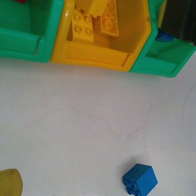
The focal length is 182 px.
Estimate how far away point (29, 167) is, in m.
0.208
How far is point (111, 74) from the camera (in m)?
0.295
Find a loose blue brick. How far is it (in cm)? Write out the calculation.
Pixel: (139, 180)
Endpoints: (127, 193), (152, 168)
Apparent span = √((152 - 127)² + (193 - 168)²) = 35 px
Actual span ≈ 5.4 cm
Depth = focal length × actual span / apparent span = 182 × 5.4 / 35 = 28.1 cm
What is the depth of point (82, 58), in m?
0.221
